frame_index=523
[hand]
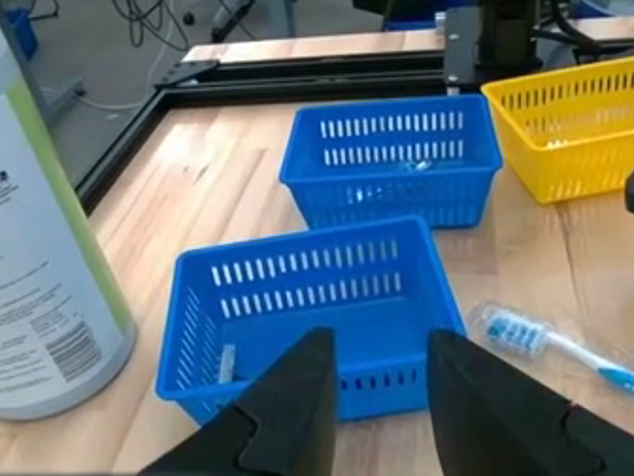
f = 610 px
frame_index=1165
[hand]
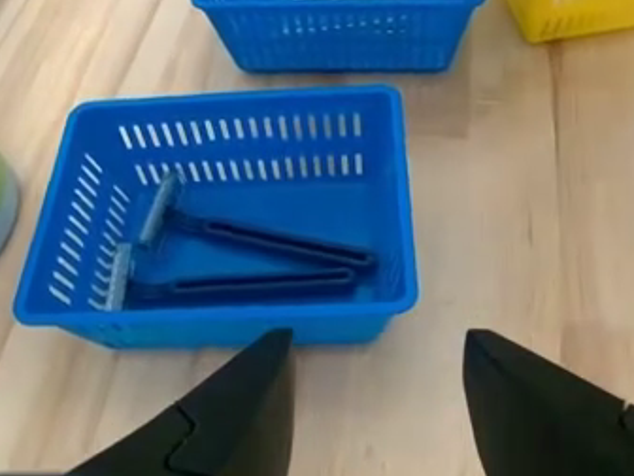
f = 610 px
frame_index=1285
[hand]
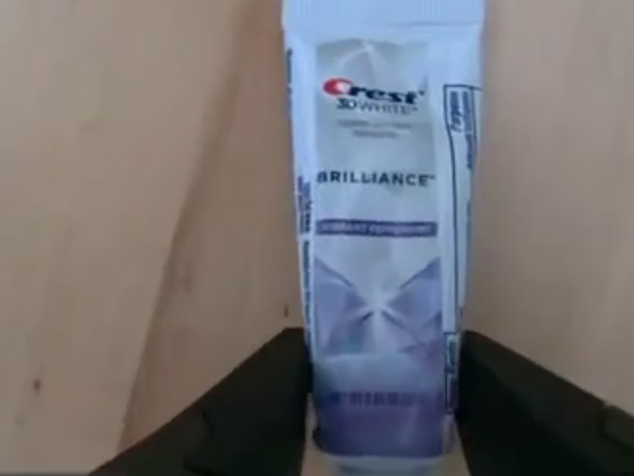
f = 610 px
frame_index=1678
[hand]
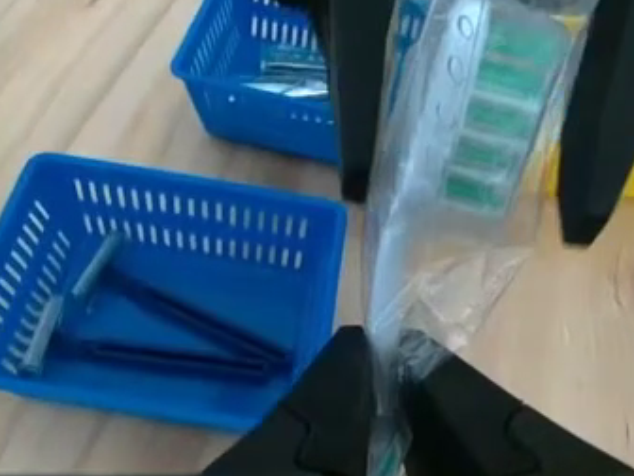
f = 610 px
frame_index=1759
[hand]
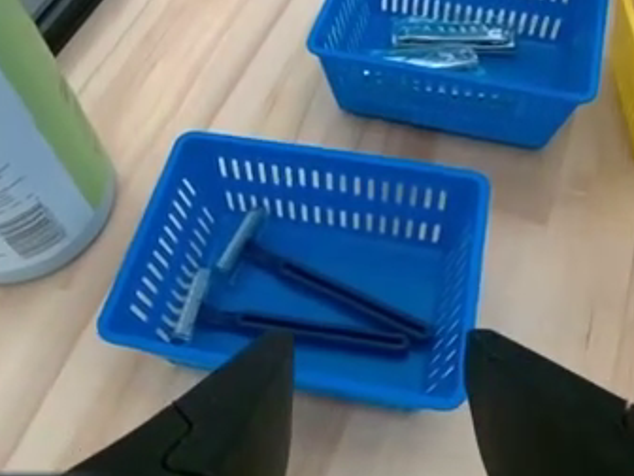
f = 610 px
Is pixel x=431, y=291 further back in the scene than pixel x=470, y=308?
Yep
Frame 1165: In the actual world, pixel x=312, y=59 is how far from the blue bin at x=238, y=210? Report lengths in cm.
10.2
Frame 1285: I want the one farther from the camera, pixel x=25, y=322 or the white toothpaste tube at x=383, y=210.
pixel x=25, y=322
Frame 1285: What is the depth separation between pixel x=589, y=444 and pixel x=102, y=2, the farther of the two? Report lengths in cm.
5.5
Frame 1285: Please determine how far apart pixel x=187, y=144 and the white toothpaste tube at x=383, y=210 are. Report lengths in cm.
4.3
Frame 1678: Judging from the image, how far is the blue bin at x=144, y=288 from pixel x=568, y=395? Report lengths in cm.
22.6
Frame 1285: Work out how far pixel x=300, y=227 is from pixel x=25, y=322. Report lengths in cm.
5.8
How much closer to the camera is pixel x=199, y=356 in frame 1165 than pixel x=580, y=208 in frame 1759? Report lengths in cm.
5.9
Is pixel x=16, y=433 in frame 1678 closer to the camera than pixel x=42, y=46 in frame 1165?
Yep
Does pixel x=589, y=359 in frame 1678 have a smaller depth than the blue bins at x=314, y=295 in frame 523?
Yep
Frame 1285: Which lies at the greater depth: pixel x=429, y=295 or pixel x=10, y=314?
pixel x=10, y=314
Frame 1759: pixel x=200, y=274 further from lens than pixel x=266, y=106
Nope
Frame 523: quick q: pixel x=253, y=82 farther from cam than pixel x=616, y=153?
Yep
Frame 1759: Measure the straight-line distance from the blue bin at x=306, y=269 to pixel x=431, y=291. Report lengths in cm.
6.5
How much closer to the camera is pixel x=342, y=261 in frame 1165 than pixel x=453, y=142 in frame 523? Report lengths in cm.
21.8
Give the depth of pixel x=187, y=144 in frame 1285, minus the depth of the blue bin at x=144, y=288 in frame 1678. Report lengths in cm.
-19.8
